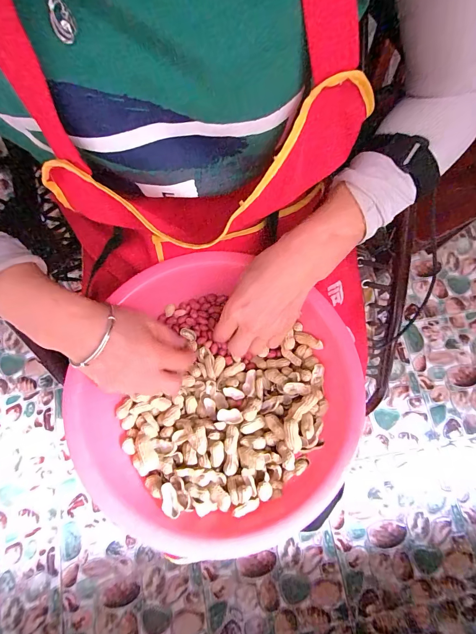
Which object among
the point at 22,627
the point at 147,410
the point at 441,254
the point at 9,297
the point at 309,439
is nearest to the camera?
the point at 9,297

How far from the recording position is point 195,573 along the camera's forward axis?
67.1 cm

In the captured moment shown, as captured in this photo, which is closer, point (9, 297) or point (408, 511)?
point (9, 297)

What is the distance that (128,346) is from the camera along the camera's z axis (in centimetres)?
25.9

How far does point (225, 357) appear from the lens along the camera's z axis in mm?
353

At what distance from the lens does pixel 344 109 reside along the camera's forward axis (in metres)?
0.20

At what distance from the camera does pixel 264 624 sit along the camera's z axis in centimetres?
64.2

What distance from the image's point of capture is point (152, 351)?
270 mm

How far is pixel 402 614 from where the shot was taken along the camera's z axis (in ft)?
2.16

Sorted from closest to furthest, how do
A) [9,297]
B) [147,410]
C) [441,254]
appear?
[9,297] < [147,410] < [441,254]

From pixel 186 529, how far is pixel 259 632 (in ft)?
2.03

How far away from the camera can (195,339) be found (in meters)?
0.35

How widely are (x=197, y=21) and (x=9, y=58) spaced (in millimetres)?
91

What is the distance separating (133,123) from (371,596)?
93.7 cm

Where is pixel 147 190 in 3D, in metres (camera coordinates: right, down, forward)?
(-0.064, -0.090, 0.216)

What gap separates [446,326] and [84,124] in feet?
3.01

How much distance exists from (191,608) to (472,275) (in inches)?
42.21

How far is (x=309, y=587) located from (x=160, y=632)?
1.072 ft

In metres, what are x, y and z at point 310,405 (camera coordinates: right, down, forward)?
(0.071, 0.086, 0.299)

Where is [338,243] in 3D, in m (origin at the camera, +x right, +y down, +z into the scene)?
(0.085, -0.062, 0.259)

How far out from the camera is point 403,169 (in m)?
0.25

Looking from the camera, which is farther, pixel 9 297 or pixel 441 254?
pixel 441 254

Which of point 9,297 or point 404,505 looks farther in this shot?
point 404,505
